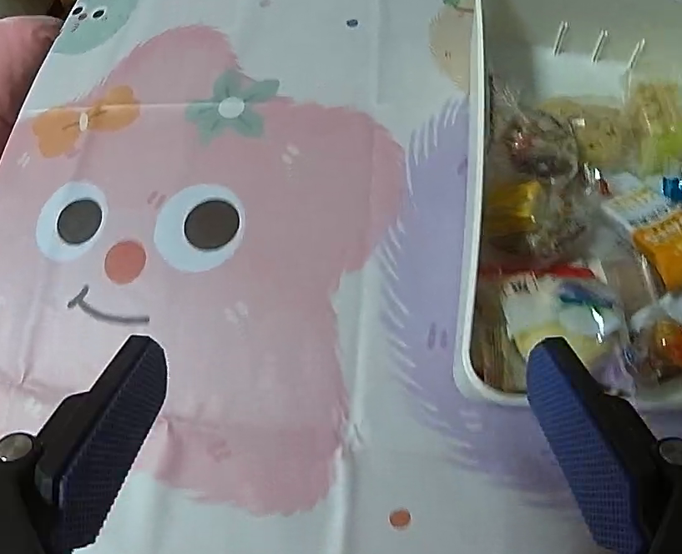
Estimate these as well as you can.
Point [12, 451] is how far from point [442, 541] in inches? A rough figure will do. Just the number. 11
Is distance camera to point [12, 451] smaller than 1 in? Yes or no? No.
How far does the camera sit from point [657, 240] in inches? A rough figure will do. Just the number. 10
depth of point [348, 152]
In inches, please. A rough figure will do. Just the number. 15
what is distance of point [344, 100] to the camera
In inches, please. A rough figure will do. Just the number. 15
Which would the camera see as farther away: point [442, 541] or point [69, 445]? point [442, 541]
